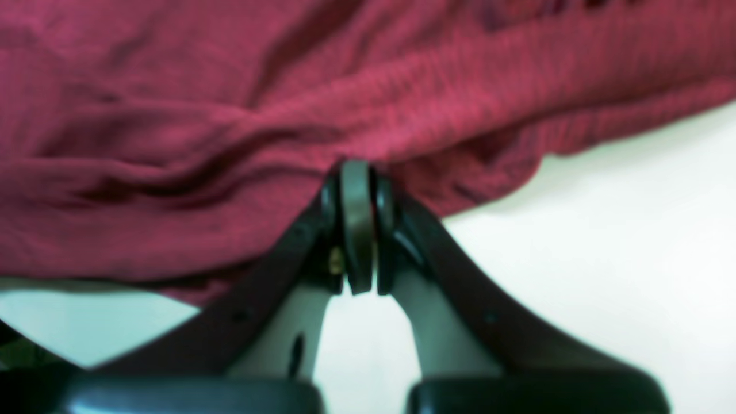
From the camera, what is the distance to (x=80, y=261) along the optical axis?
182mm

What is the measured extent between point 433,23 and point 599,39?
65mm

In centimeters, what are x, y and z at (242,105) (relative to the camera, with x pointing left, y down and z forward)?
(5.9, -4.8, 14.7)

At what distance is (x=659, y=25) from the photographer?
0.384 feet

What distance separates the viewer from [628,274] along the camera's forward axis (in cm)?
13.4

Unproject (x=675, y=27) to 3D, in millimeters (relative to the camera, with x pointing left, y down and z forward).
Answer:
(-116, -68, 116)

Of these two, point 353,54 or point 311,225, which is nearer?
point 311,225

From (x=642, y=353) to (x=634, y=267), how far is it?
0.04 metres

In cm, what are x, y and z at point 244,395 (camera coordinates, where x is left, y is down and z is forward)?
(1.4, 2.2, 3.6)

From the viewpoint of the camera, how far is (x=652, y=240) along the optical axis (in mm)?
130

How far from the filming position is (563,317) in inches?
5.58

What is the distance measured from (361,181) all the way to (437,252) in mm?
33

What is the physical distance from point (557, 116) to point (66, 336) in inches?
11.86

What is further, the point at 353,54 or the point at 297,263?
the point at 353,54

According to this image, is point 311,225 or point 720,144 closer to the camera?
point 311,225

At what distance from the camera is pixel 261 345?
55mm

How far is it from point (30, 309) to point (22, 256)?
0.128ft

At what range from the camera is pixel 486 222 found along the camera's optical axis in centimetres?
14.3

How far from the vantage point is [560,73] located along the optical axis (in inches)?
4.94

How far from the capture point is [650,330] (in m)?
0.14

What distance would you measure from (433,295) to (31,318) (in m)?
0.27
